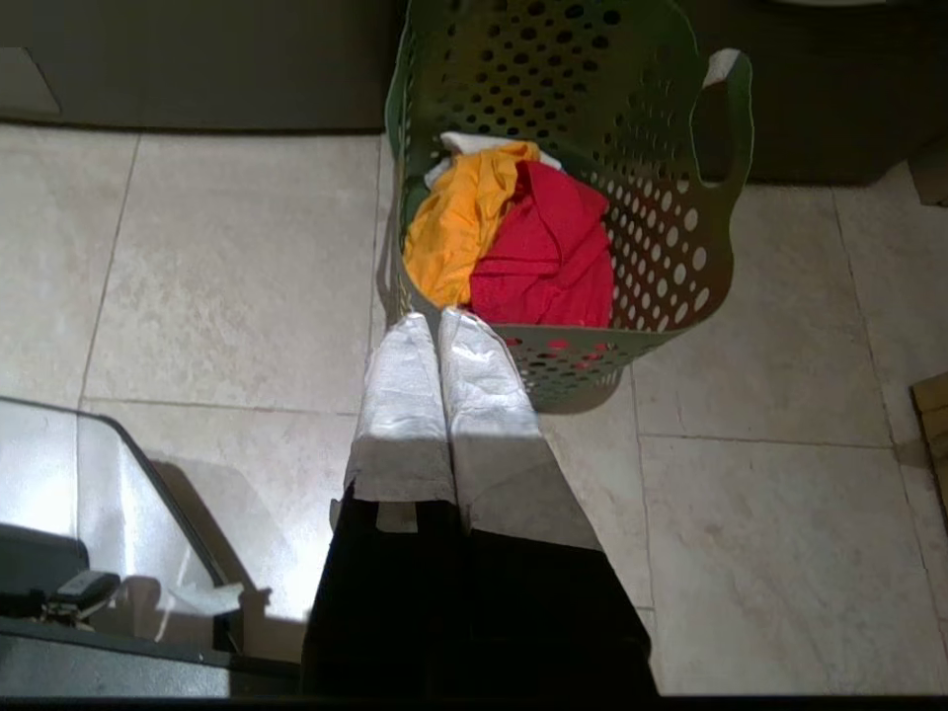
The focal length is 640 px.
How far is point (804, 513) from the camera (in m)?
0.77
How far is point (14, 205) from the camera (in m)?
0.84
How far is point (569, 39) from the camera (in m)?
0.69
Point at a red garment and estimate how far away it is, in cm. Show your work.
Pixel: (540, 282)
Edges: (494, 241), (609, 246)
Apparent size = √((609 − 494)² + (246 − 241)²) = 115 px
Real size ≈ 12.5 cm
Distance = focal length × real size / apparent size = 640 × 12.5 / 115 = 69.6 cm
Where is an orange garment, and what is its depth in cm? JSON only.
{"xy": [456, 220], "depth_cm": 71.1}
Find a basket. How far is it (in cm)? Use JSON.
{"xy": [580, 77], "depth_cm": 72.2}
